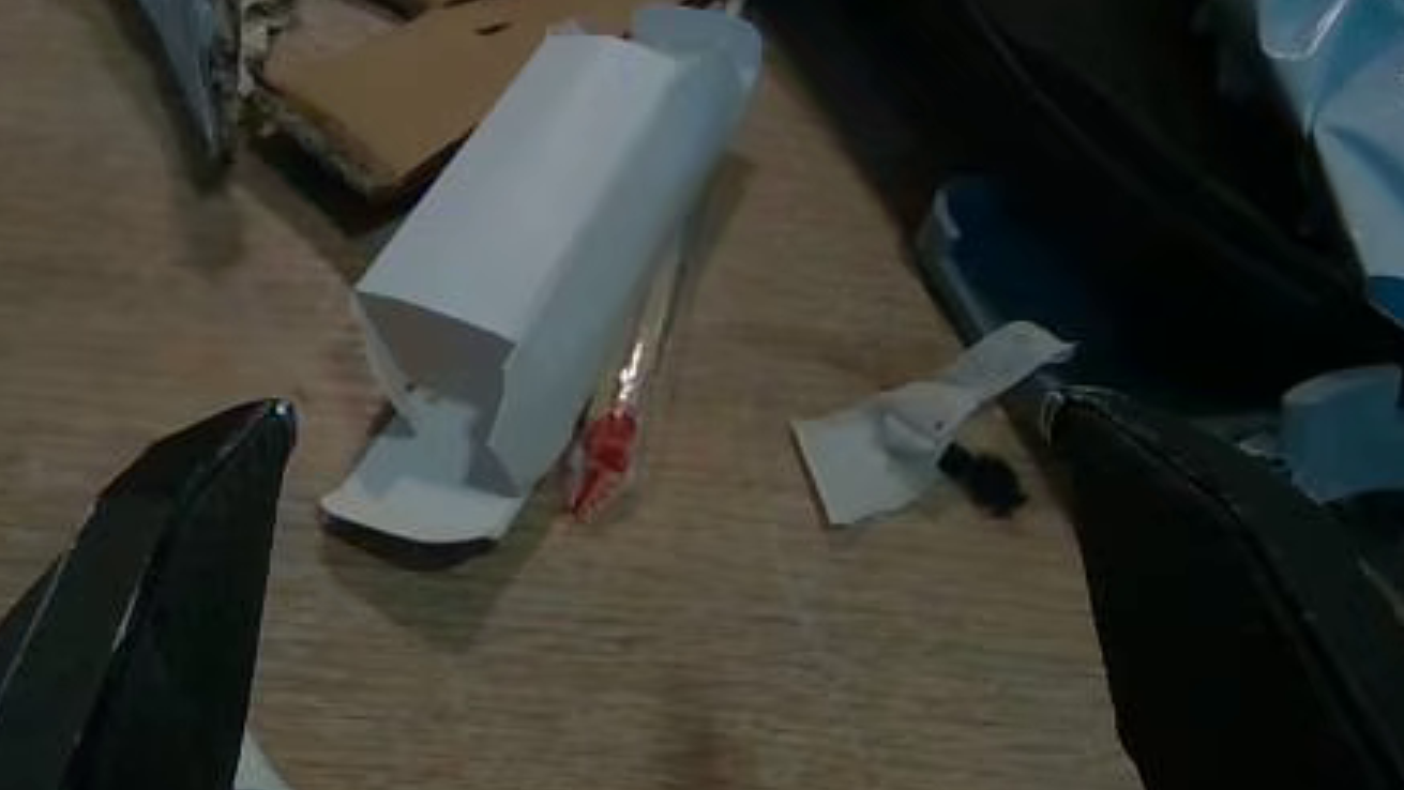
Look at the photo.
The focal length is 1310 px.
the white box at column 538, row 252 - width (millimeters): 39
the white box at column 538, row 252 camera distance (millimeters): 210
